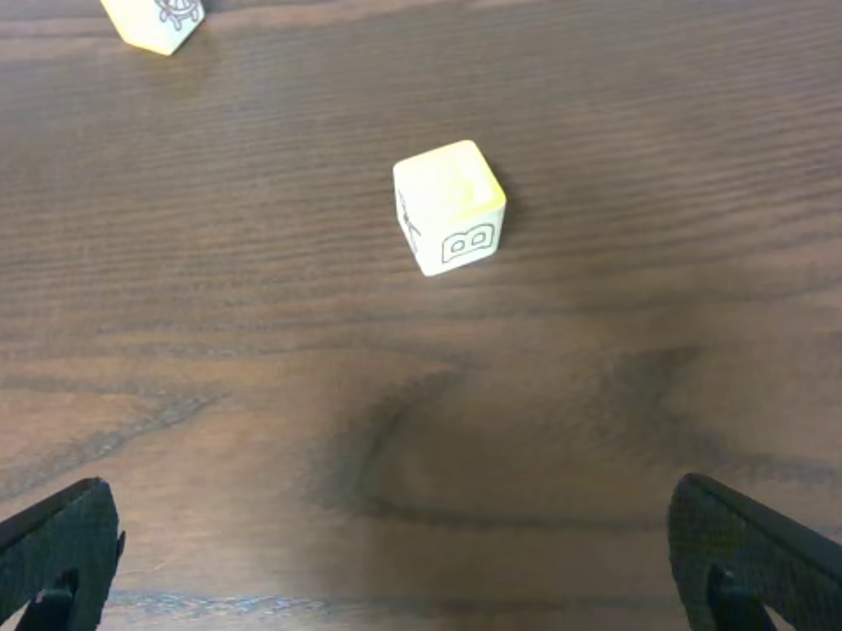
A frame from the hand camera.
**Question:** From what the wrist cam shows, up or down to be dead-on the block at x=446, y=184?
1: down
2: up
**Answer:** 2

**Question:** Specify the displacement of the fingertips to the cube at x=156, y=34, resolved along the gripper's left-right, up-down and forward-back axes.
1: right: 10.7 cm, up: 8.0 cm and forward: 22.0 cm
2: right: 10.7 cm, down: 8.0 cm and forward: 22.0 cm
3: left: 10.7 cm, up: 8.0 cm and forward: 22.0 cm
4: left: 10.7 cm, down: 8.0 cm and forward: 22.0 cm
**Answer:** 3

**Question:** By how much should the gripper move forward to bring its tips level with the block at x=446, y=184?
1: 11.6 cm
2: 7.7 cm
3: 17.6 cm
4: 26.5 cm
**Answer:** 1

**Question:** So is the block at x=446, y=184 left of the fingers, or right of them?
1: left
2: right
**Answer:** 2

